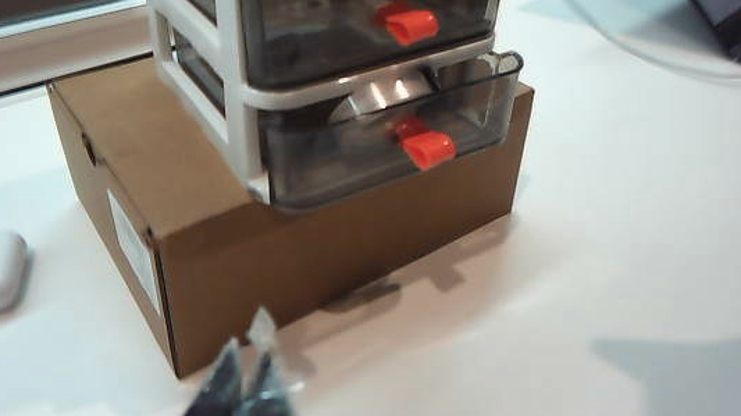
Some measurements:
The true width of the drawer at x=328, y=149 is 4.6 cm.
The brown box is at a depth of 27.9 cm.
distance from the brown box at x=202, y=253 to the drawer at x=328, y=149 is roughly 7.4 cm
